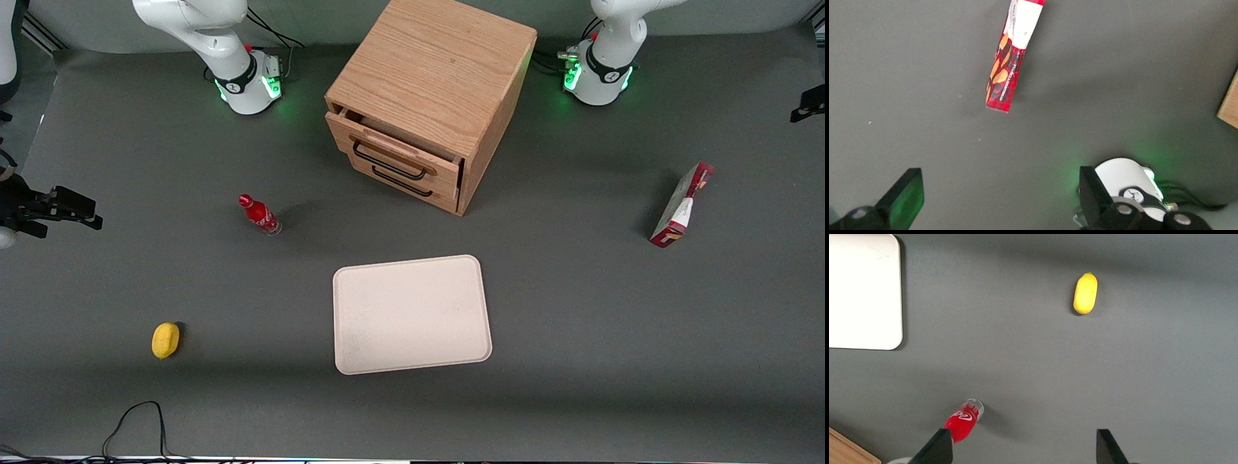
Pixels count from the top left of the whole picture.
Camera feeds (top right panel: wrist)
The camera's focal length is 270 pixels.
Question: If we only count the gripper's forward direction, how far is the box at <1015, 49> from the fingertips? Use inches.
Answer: 11.0in

